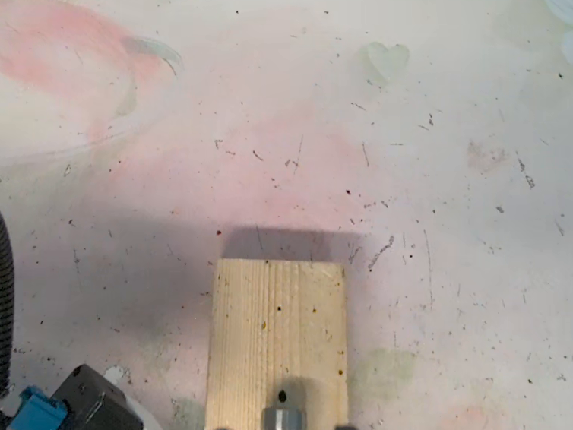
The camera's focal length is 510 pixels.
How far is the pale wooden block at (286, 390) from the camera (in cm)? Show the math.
Actual size ≈ 7.8 cm
Edges: (207, 390), (346, 390)
Size in pixels = 346 − 207 = 139 px
Distance = focal length × actual size / size in pixels = 510 × 7.8 / 139 = 28.6 cm
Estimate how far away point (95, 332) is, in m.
0.33
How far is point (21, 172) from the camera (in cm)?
36.8
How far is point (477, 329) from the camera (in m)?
0.34
